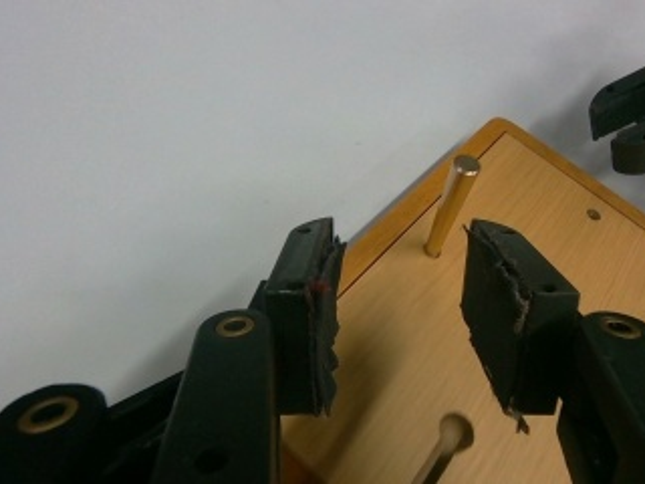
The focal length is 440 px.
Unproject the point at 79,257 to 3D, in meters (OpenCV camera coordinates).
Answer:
(-0.081, 0.005, 0.153)

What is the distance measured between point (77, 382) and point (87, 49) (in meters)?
0.151

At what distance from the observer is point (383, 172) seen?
0.192m

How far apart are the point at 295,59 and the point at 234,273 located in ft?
0.408

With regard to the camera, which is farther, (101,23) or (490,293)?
(101,23)

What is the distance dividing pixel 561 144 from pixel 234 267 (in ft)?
0.589

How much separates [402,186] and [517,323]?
0.126 metres

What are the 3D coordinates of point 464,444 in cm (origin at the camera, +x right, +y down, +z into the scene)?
(3.9, 5.6, 11.6)

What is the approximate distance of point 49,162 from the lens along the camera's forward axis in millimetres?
171

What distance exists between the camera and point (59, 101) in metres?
0.187

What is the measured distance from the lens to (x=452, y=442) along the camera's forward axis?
0.116 m

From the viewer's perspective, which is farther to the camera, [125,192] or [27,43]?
[27,43]

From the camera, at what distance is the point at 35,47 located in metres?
0.202

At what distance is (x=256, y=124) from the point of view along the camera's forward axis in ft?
0.645

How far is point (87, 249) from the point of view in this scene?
0.508 ft

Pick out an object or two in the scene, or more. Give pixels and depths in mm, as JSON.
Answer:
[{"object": "brass peg", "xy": [450, 204], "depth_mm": 126}]

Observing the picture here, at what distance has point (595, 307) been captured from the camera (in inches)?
5.69

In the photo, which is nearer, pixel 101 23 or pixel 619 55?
pixel 101 23
